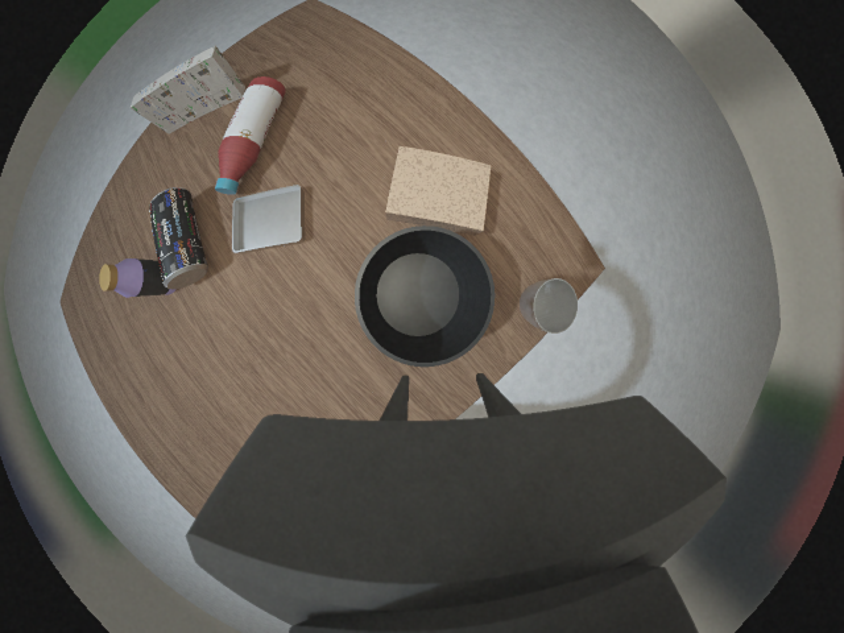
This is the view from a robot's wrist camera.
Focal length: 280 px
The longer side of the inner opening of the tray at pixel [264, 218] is 92mm.
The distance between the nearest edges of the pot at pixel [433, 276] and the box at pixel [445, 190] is 22mm.
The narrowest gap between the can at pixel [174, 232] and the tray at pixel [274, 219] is 41mm.
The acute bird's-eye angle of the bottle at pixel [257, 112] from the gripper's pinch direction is 78 degrees.
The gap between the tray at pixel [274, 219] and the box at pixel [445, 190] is 99mm.
